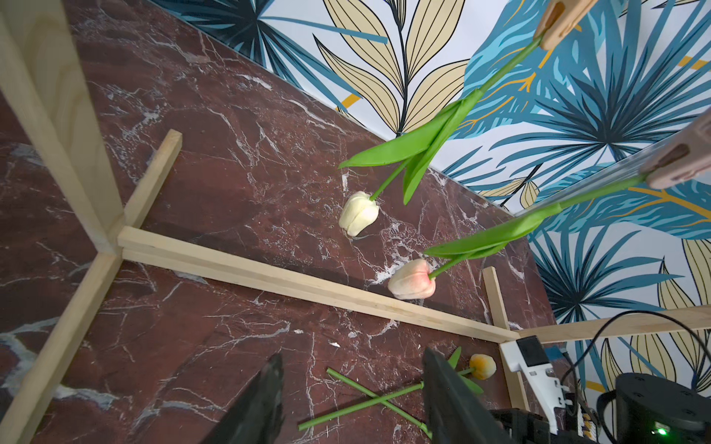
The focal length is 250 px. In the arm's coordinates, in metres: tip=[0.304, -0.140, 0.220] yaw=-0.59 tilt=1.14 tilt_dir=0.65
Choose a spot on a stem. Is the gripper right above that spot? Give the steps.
Stem: pixel (331, 372)
Spot straight below the gripper: (232, 379)
Offset right in the image ≈ 0.108 m
Offset up in the image ≈ 0.008 m
Image right, in the arm's axes = (cos(yaw), sin(yaw)) = (cos(-0.59), sin(-0.59)) = (0.831, -0.556)
Image up, in the arm's axes = (-sin(yaw), cos(yaw)) = (0.556, 0.831)
Move = offset right × image right + offset up × image up = 0.108 × (0.831, -0.556) + 0.008 × (0.556, 0.831) = (0.094, -0.053) m
Goal = tip + move = (0.304, -0.140) + (0.094, -0.053) = (0.398, -0.193) m
Distance to move = √(0.094² + (-0.053)²) = 0.108 m
Lined up (within 0.02 m)? 0.108 ≥ 0.02, so no
